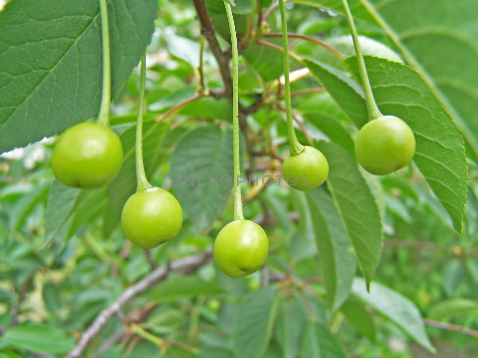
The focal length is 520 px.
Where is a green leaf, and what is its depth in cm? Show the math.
Position in the image: (425, 129)
Opposite edges: (382, 59), (461, 231)
Size in pixels = √((461 − 382)² + (231 − 59)²) = 189 px
Real size ≈ 3.7 cm
Depth = focal length × real size / size in pixels = 520 × 3.7 / 189 = 10.2 cm
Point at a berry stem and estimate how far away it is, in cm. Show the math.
Position in the image: (139, 132)
Opposite edges: (139, 191), (142, 55)
Size in pixels = √((142 − 139)² + (191 − 55)²) = 136 px
Real size ≈ 2.6 cm
Depth = focal length × real size / size in pixels = 520 × 2.6 / 136 = 9.9 cm
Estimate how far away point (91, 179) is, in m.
0.087
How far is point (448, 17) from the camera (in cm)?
8.6
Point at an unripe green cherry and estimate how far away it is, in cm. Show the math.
Position in the image: (87, 156)
Opposite edges: (53, 169), (120, 143)
Size in pixels = √((120 − 53)² + (169 − 143)²) = 72 px
Real size ≈ 1.2 cm
Depth = focal length × real size / size in pixels = 520 × 1.2 / 72 = 8.7 cm
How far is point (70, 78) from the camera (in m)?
0.101
